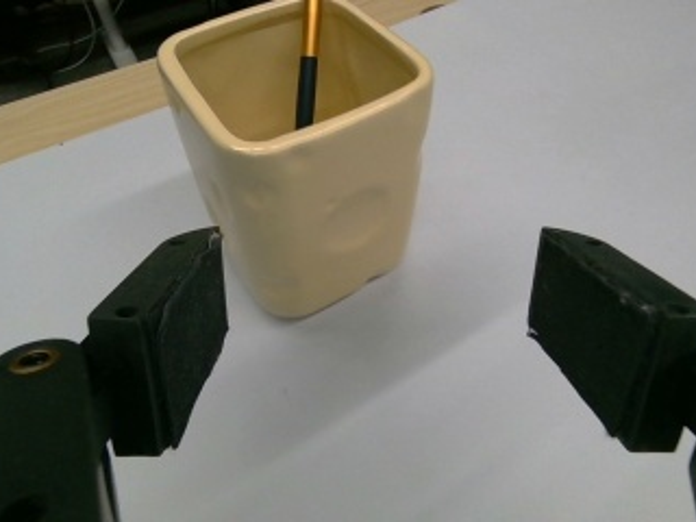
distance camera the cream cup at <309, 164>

6.0in.

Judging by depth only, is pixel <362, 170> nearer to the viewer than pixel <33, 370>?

Nope.

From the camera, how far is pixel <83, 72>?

58.1in.

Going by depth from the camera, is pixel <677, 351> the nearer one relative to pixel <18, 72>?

Yep.

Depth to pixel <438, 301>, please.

9.4in.

